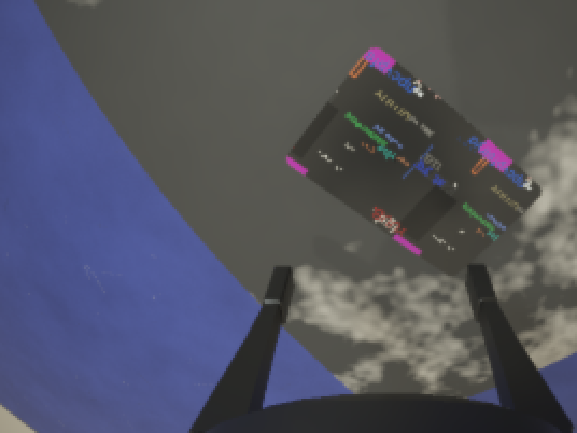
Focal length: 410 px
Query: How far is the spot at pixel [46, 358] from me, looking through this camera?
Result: about 29.7 cm
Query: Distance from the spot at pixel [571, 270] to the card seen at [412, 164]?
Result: about 9.1 cm
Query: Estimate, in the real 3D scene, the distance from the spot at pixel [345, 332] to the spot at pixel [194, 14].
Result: about 15.4 cm
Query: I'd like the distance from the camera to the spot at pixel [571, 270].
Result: about 14.7 cm
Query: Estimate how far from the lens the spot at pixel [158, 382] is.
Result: about 26.0 cm
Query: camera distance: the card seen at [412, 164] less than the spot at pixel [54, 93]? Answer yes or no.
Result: yes
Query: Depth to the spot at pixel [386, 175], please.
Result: about 14.5 cm
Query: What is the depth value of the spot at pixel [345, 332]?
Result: about 19.1 cm
